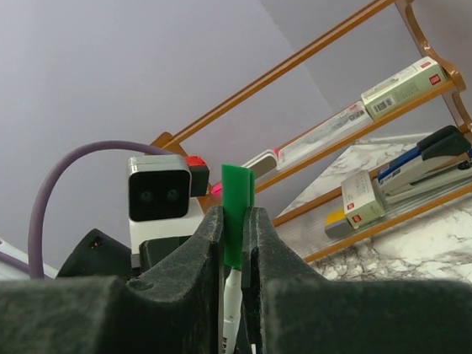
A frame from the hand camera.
<question>With the camera held level facing north, which way from centre lies the stapler, west or east?</question>
<answer>east</answer>
<question>If I pad the canvas so the stapler ends up centred, which side needs the extra padding, left or right?</question>
<answer>right</answer>
